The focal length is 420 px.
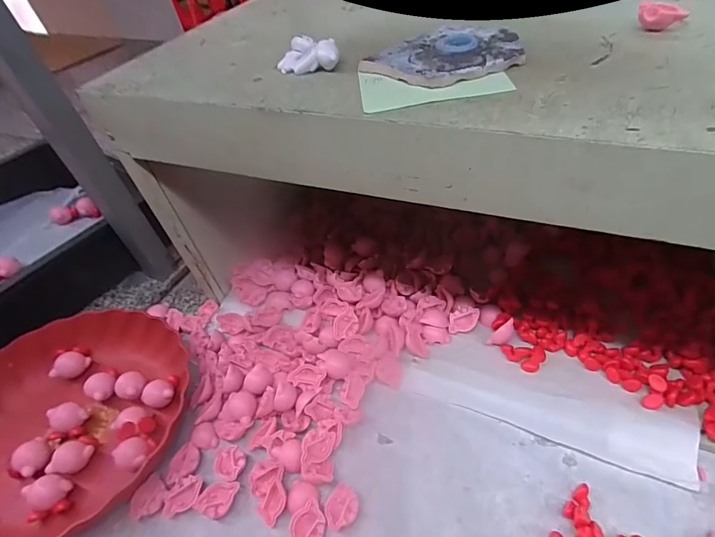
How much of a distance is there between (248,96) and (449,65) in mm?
146

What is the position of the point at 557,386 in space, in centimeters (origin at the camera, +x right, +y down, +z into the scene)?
(20.0, 11.8, 40.4)

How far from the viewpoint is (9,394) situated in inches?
20.09

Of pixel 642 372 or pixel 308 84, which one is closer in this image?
pixel 308 84

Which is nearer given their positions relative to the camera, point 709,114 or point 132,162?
point 709,114

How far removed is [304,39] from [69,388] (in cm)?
47.7

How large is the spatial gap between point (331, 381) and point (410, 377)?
86 millimetres

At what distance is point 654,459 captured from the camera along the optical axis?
1.129ft

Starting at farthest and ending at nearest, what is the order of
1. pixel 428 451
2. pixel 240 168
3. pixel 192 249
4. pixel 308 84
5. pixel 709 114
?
pixel 192 249 → pixel 428 451 → pixel 240 168 → pixel 308 84 → pixel 709 114

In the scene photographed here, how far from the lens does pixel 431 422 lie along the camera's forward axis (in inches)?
16.28

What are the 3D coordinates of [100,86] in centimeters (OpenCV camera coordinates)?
(-21.1, -15.0, 37.6)

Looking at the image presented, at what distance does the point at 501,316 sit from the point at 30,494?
0.475 metres

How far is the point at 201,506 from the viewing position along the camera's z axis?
15.39 inches

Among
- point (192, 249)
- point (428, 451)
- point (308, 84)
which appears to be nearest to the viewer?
point (308, 84)

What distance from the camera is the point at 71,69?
129.8cm

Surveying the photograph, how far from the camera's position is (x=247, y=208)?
1.816 ft

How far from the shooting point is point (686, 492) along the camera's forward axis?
13.02 inches

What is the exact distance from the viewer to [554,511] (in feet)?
1.125

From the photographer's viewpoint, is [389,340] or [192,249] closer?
[389,340]

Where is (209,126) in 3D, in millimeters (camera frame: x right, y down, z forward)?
(-112, -109, 340)

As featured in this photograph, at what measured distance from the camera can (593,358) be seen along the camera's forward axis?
1.324 ft

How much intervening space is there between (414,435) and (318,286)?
0.688 feet

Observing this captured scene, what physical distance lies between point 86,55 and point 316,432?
4.682 ft
